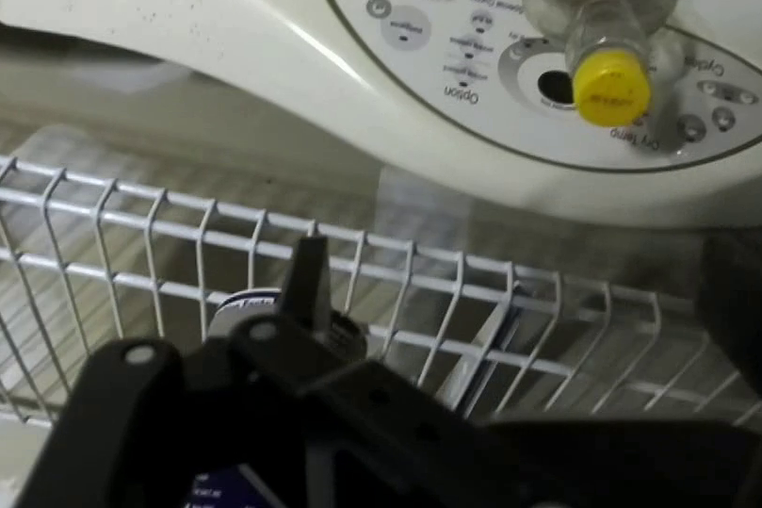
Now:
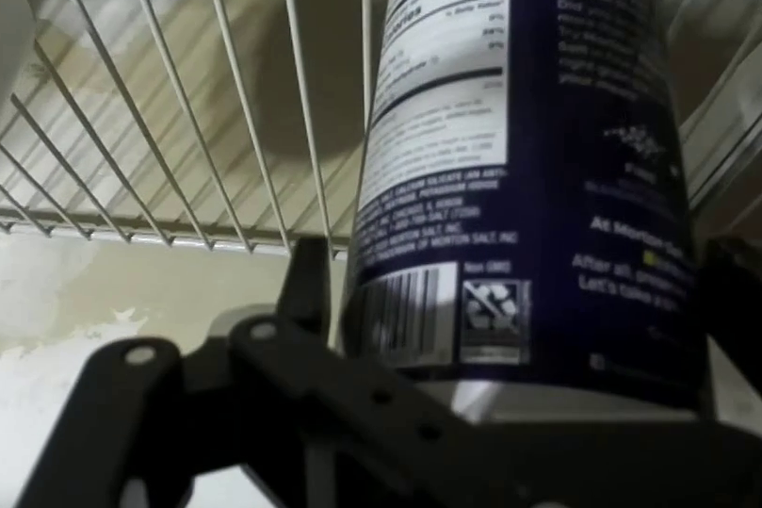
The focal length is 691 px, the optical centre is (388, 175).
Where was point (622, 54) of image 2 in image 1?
hidden
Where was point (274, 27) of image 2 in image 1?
[148, 316]
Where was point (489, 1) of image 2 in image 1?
hidden
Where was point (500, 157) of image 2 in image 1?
hidden
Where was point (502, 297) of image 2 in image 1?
out of view
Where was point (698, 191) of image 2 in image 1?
hidden
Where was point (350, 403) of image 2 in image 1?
on the gripper
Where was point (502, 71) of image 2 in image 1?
hidden
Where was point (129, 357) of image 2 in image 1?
on the gripper
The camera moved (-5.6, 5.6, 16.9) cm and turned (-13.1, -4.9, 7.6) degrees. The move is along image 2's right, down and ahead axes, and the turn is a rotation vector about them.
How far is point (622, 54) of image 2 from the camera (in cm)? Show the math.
In image 1: hidden, so can't triangulate
Depth by eye ~ 15.4 cm
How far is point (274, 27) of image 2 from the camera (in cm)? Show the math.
In image 1: (148, 316)
Lens distortion: small
Without the rotation = (148, 316) rotated by (13.1, 4.9, -7.6) degrees = (227, 180)
Parallax in y = 180 - 27 = 153 px
Pixels from centre = 180 - 175 = 5 px
Depth = (focal length * move down - pixels from centre * move ahead) / parallax = (691 * 5.6 - 5 * 16.9) / 153 = (3869.6 - 84.5) / 153 = 3785.1 / 153 = 24.7 cm
